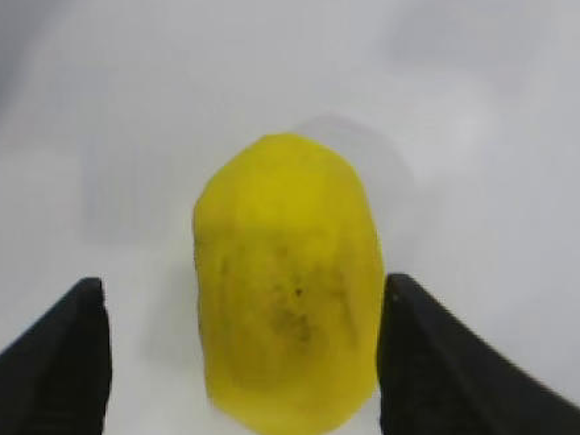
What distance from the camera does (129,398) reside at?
0.171m

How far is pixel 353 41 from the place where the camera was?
209mm

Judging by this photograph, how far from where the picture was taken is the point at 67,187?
0.602 feet

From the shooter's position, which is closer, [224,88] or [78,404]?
[78,404]

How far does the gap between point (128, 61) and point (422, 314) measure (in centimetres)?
13.2

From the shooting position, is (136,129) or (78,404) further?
(136,129)

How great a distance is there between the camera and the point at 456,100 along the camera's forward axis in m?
0.210

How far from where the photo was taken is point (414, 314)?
0.341 feet

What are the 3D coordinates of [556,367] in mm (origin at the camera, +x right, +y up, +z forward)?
(76, -43, 194)

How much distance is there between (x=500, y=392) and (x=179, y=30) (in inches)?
6.08

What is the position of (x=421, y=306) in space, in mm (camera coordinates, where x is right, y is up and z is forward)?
(21, -14, 107)

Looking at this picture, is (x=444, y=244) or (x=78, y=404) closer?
(x=78, y=404)

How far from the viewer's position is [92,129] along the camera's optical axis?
0.620ft

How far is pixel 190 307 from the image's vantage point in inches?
7.14

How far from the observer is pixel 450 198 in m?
0.202

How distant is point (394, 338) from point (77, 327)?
0.052 metres

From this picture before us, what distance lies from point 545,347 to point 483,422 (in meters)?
0.129

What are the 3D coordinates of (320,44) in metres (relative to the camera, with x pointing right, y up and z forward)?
(0.010, 0.056, 0.207)

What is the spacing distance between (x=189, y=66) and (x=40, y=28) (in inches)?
1.86

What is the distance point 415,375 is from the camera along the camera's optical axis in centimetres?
10.3

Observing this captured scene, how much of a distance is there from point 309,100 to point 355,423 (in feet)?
0.312
